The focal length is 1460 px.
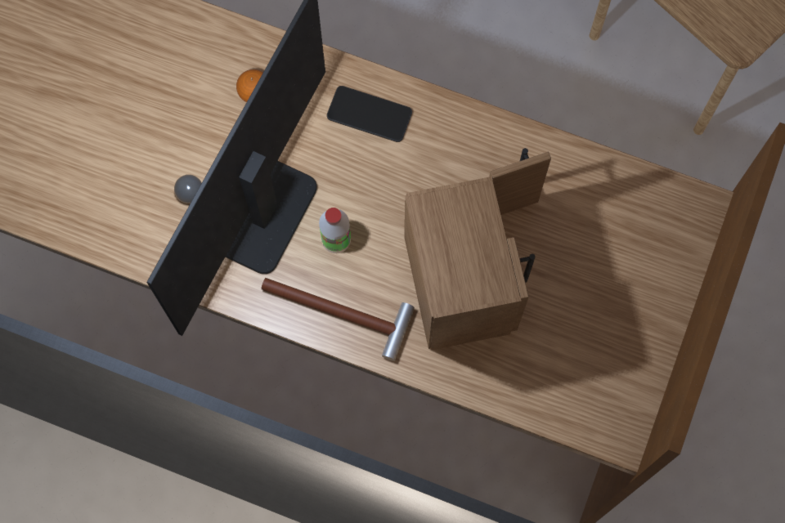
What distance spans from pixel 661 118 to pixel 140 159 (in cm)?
157.0

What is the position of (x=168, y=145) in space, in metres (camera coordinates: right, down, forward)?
(-0.444, -0.231, 2.897)

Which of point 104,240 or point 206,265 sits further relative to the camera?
point 104,240

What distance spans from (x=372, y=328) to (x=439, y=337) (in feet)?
0.490

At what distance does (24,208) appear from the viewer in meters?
2.860

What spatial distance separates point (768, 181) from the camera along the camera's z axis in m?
2.510

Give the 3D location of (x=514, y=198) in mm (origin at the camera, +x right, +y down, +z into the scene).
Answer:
(233, -119, 2781)

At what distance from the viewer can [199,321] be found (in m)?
3.714

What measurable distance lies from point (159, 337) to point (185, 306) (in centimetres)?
109.5

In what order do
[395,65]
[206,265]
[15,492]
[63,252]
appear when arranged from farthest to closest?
[395,65] → [15,492] → [63,252] → [206,265]

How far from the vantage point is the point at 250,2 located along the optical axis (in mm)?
3964

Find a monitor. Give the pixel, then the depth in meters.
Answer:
[242, 183], 2.608 meters

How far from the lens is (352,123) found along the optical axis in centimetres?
290.0

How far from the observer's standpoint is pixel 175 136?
9.522 ft

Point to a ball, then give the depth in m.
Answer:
(186, 188), 2.812 m

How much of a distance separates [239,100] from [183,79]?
4.81 inches

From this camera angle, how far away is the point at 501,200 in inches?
108.68

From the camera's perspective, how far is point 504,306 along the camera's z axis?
2.562 m

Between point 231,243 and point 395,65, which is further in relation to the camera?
point 395,65
